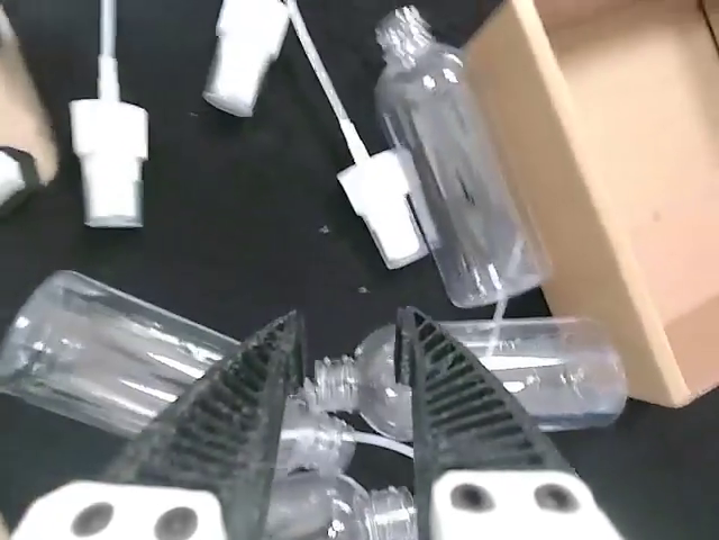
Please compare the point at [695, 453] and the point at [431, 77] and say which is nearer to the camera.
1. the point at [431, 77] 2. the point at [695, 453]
1

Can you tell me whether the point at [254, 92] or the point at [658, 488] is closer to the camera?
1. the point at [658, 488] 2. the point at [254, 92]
2

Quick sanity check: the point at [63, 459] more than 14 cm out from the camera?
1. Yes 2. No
1

